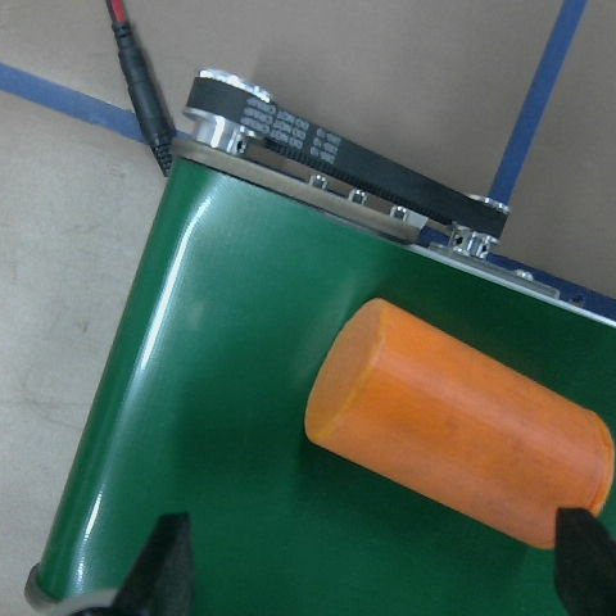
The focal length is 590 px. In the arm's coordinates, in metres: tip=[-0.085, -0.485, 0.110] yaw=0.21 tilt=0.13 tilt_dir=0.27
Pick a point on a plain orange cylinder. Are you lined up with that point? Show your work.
Plain orange cylinder: pixel (411, 403)
Spot straight below the gripper: (345, 471)
Error right in the image: about 0.012 m
Error up in the image: about 0.033 m
Image right, in the arm's axes = (cos(yaw), sin(yaw)) = (cos(0.21), sin(0.21)) = (0.978, 0.208)
Image up, in the arm's axes = (-sin(yaw), cos(yaw)) = (-0.208, 0.978)
Move = error right * image right + error up * image up = 0.012 * (0.978, 0.208) + 0.033 * (-0.208, 0.978) = (0.005, 0.035) m
New position = tip + move = (-0.085, -0.485) + (0.005, 0.035) = (-0.080, -0.450) m
Length of the move = sqrt(0.005^2 + 0.035^2) = 0.035 m
Lined up (within 0.02 m)? 0.035 >= 0.02, so no
